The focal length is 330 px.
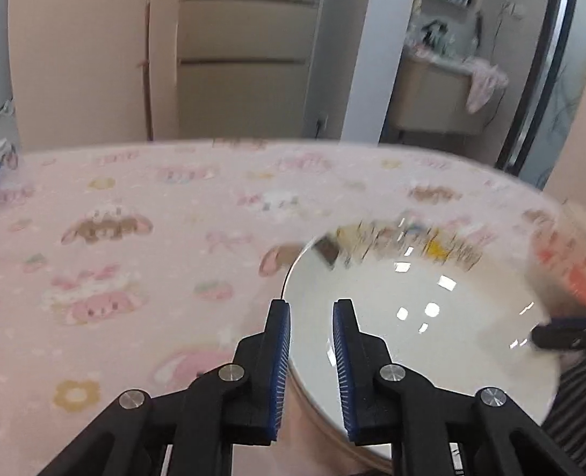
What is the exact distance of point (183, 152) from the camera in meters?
0.430

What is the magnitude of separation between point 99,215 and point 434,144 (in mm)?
2515

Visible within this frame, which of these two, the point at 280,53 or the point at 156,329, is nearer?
the point at 156,329

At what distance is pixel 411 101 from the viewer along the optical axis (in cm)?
150.8

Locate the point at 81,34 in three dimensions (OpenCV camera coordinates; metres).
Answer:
(-1.017, -0.936, 1.092)

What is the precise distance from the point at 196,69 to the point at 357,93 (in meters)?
0.745

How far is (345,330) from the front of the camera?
100mm

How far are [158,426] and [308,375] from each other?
0.386 ft

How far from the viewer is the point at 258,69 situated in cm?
111.3

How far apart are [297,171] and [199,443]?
39.3cm

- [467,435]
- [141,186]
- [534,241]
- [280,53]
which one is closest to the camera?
[467,435]

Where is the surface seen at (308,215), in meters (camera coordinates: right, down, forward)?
(0.016, -0.024, 0.350)

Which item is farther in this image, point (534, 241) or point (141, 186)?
point (141, 186)

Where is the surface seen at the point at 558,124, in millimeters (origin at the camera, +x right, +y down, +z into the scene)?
(1690, -708, 1505)

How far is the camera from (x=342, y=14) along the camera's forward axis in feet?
4.292

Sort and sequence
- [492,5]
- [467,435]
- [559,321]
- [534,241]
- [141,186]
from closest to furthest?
[467,435] < [559,321] < [534,241] < [141,186] < [492,5]

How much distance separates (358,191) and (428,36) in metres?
1.892

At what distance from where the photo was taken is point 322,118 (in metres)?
1.673

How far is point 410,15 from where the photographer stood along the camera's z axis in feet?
3.902

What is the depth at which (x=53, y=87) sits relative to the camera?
1.189m

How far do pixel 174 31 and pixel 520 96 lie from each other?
2.022m

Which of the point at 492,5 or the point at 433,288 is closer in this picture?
the point at 433,288

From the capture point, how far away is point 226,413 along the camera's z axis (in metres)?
0.068
